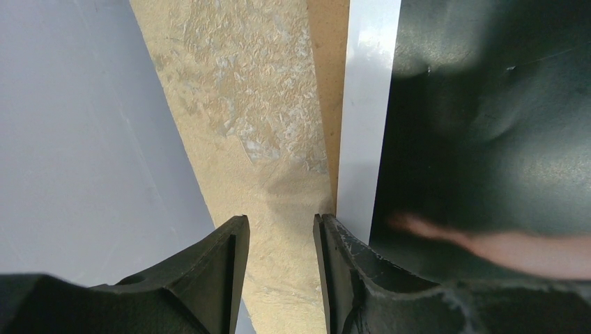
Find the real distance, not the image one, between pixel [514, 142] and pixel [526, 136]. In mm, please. 3 mm
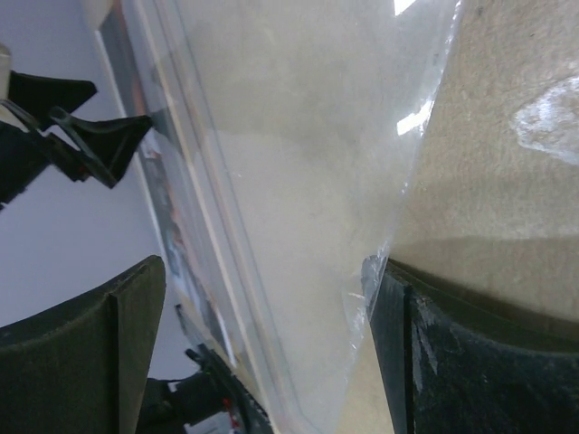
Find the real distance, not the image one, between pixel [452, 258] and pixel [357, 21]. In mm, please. 76 mm
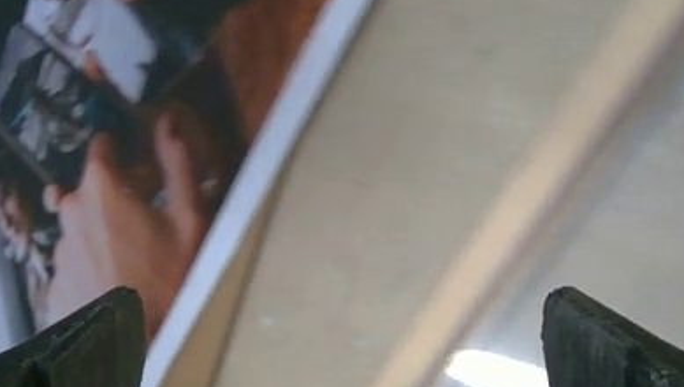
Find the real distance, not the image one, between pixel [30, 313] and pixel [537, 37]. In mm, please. 346 mm
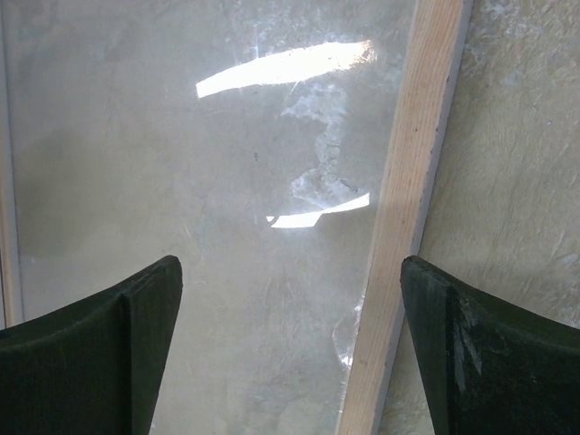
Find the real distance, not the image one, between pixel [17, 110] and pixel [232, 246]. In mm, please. 211 mm
